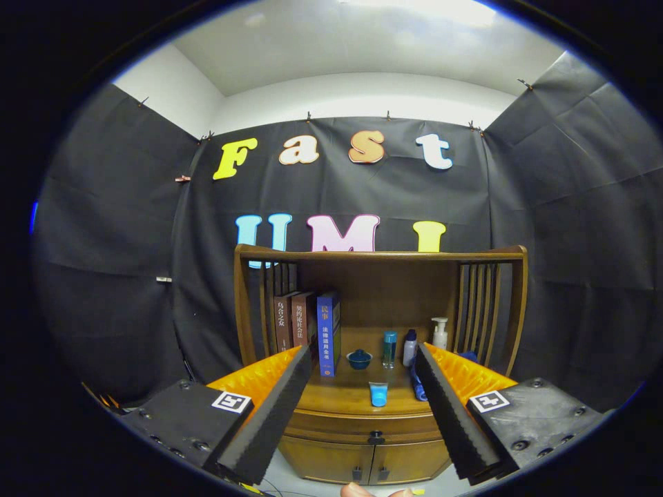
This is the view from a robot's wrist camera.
1. Range to the dark blue bowl located at (359, 359) (cm)? Use a full sentence.
The dark blue bowl located at (359, 359) has a depth from the camera of 56.7 centimetres.
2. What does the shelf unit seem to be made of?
Brown wood
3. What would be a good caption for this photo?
A two-jawed gripper faces a wooden shelf of books and bottles, with colourful letters on black fabric behind it.
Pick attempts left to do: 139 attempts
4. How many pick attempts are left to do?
139 attempts
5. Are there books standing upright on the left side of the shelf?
Yes, there are
6. For this photo, is the spot located at (389, 348) or the spot at pixel (215, 181) closer to the camera? Use a full sentence.
In the depth comparison of the spot located at (389, 348) and the spot at pixel (215, 181), the closer one is the spot located at (389, 348).
7. Could you estimate how far the top shelf located at (380, 255) is from the camera (cm)? Use a full sentence.
The top shelf located at (380, 255) has a depth from the camera of 36.9 centimetres.
